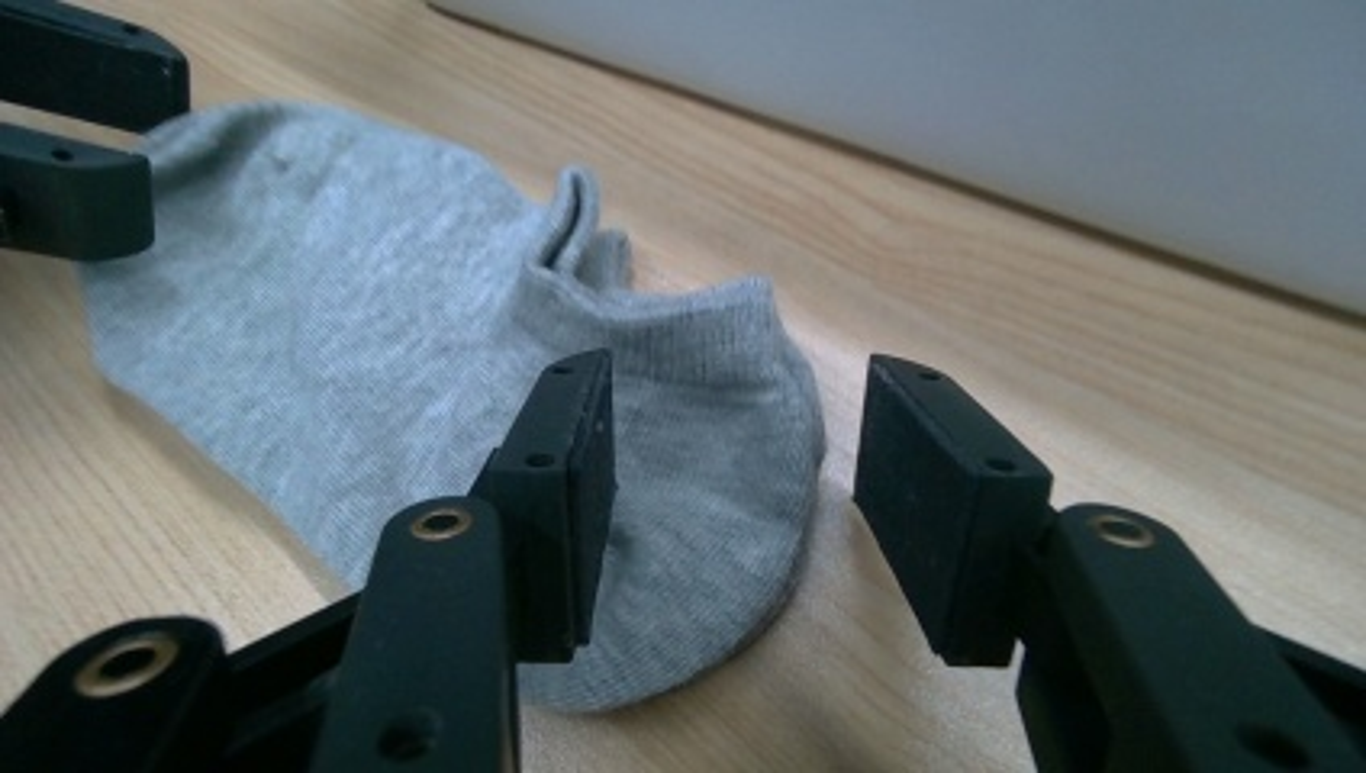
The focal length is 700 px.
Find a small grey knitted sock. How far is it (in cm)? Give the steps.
Location: (343, 314)
Opposite edges: (342, 571), (585, 172)
Size in pixels = sqrt((585 - 342)^2 + (571 - 172)^2) = 467 px
Actual size: about 8.4 cm
Depth = focal length * actual size / size in pixels = 700 * 8.4 / 467 = 12.6 cm
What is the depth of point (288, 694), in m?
0.061
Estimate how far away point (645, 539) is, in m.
0.098
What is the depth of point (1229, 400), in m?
0.116
